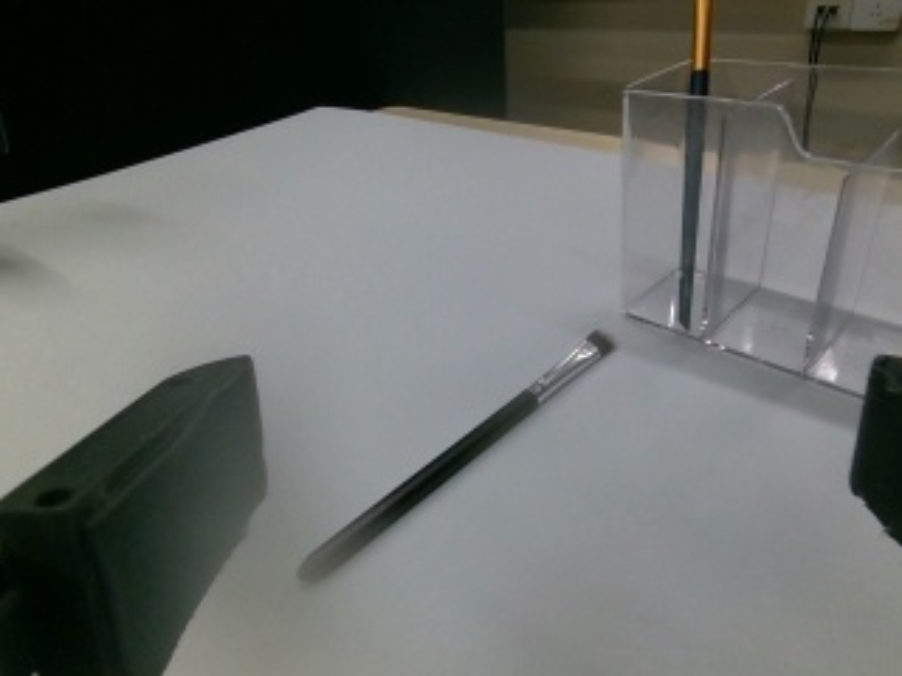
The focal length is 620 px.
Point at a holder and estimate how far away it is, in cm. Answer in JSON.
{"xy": [869, 164], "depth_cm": 18.4}
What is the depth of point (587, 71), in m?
1.67
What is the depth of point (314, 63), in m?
1.24
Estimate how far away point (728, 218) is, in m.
0.22
